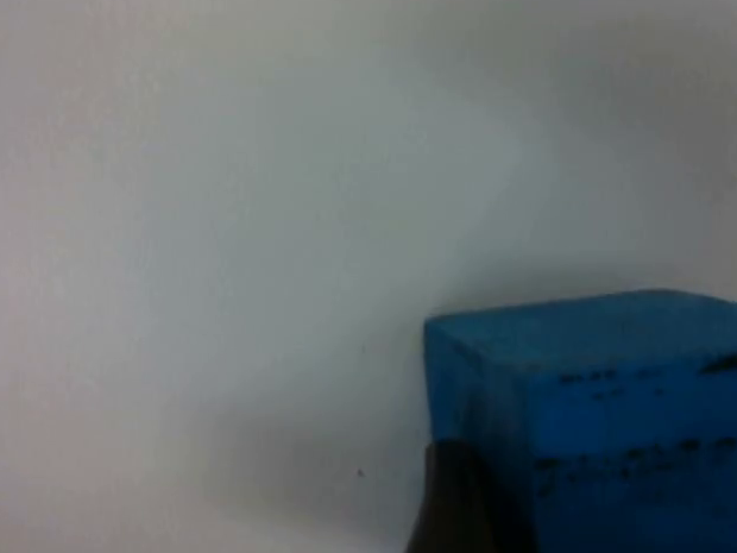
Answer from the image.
Prompt: What is the distance between the camera and the blue block at column 594, row 409? Round it.
Response: 9 cm

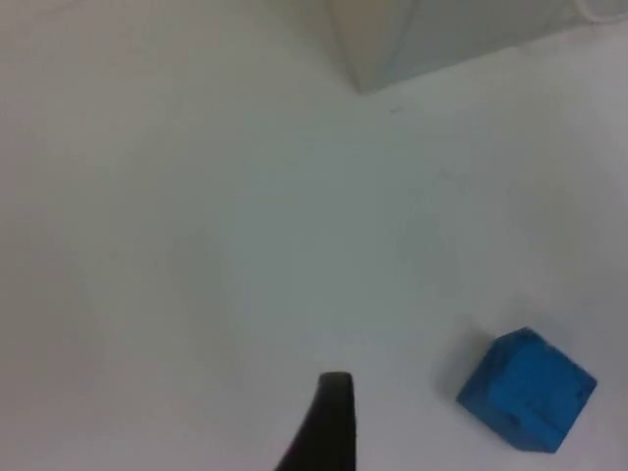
Prompt: What is the distance between the camera and the blue block at column 527, row 390? Round it.
Response: 33 cm

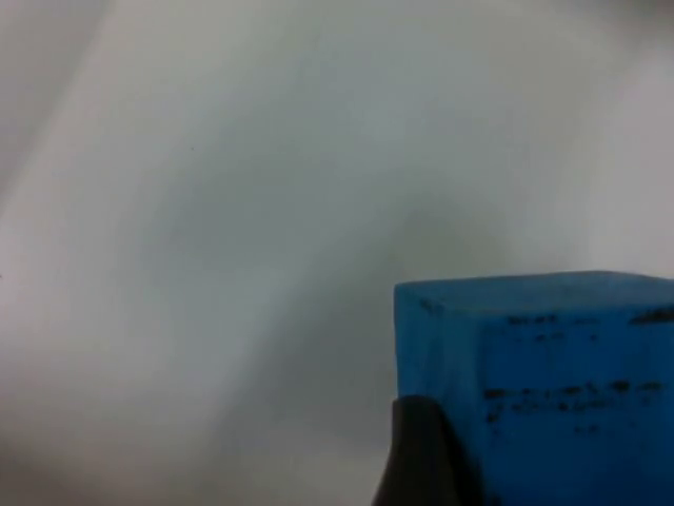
Prompt: What is the distance between the camera and point column 97, row 125? Round it.
Response: 19 cm

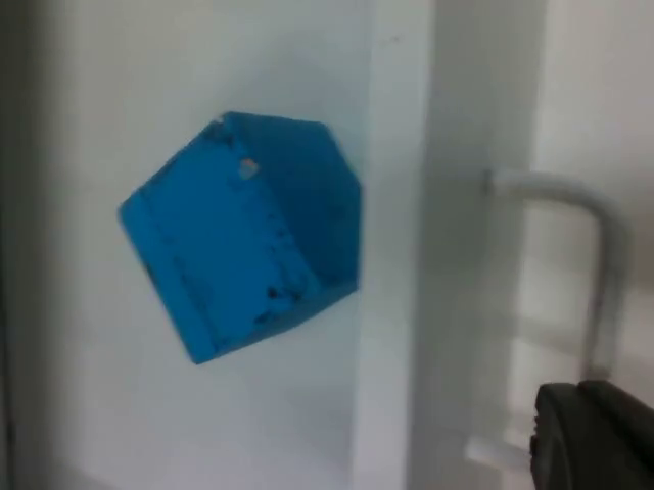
Prompt: What is the distance between the camera and the drawer handle at column 610, row 267? Round it.
Response: 16 cm

